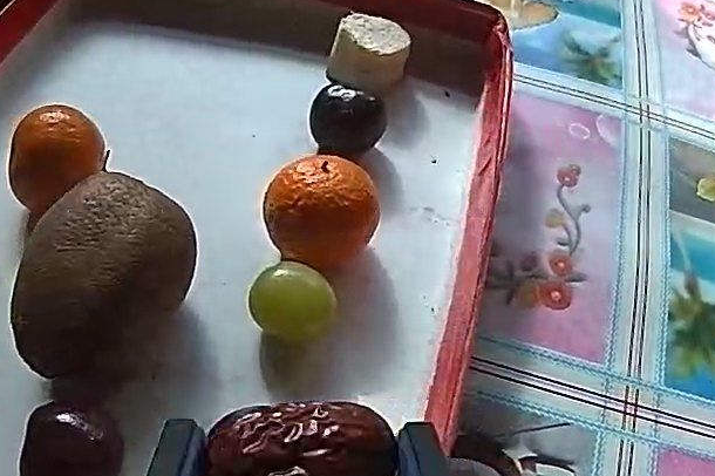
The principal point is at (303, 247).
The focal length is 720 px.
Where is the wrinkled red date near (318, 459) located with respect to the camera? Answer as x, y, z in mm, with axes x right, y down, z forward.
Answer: 3, 32, 110
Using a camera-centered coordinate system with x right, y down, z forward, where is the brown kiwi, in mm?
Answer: -50, 1, 183
